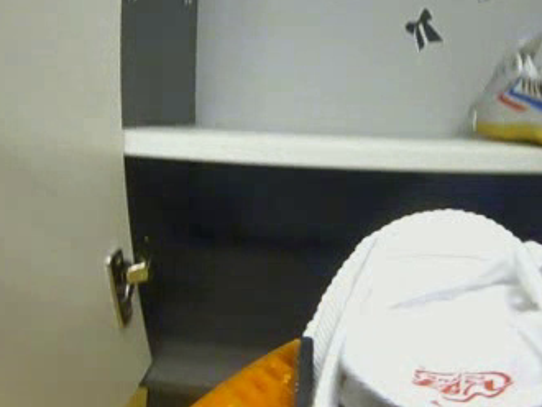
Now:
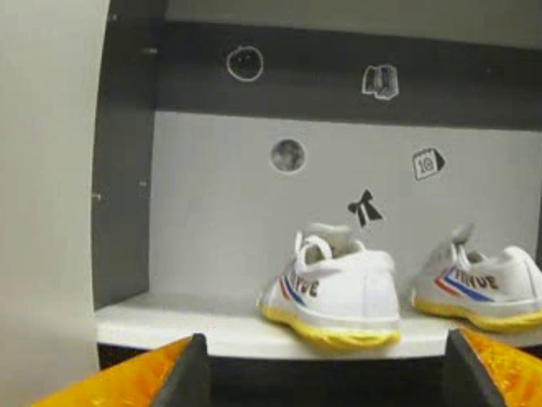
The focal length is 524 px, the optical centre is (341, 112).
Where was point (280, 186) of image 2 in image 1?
[333, 2]
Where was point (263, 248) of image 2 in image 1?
[315, 65]
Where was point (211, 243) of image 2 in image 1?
[259, 60]
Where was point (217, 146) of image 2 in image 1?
out of view
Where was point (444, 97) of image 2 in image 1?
out of view
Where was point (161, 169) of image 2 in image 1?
out of view
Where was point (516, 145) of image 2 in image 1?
out of view
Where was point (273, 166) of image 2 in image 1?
out of view
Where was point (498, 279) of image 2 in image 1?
out of view
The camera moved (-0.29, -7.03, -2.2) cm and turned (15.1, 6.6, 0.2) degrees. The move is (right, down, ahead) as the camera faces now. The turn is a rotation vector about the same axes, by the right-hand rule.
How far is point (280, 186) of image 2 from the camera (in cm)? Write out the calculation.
In image 1: (333, 2)
Lens distortion: too large to triangulate
Depth ≈ 58.9 cm
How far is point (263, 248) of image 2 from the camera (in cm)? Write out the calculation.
In image 1: (315, 65)
Lens distortion: too large to triangulate
Depth ≈ 58.3 cm
